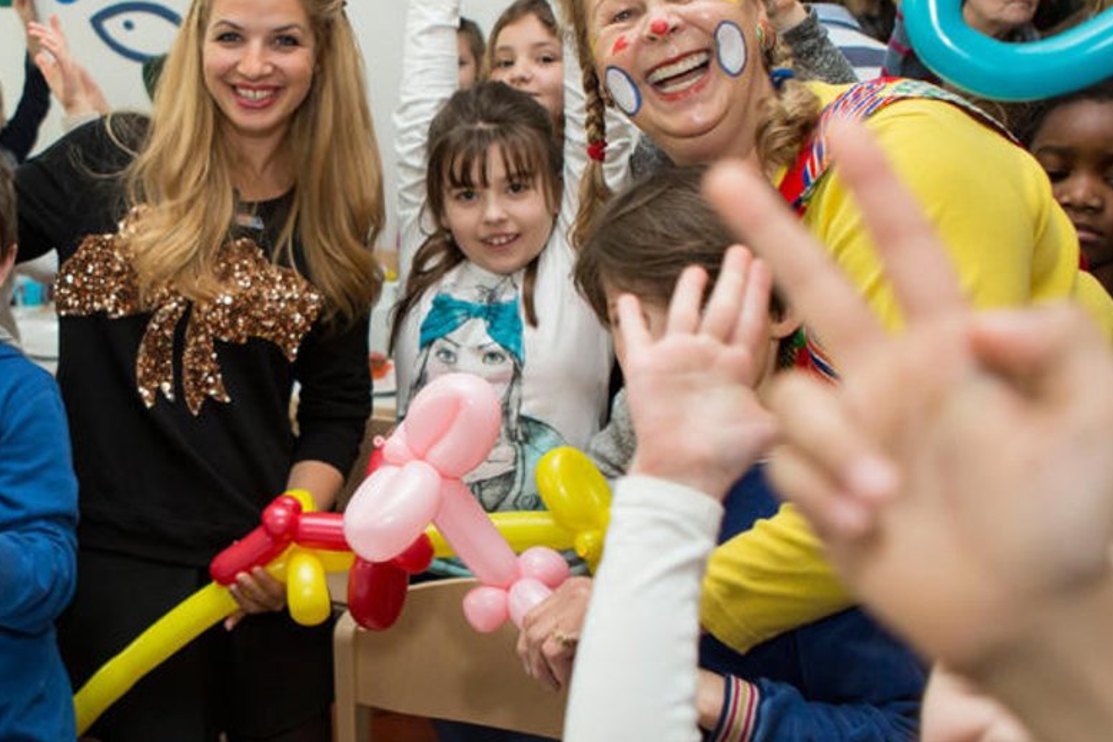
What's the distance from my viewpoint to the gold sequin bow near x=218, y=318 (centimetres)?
about 199 cm
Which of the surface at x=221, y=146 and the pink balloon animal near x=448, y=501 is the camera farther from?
the surface at x=221, y=146
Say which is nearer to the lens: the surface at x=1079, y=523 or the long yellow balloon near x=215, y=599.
the surface at x=1079, y=523
